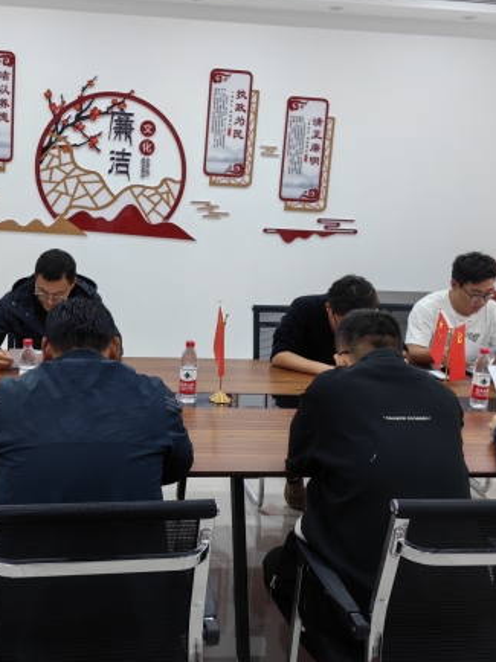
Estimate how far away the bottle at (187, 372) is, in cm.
280.4
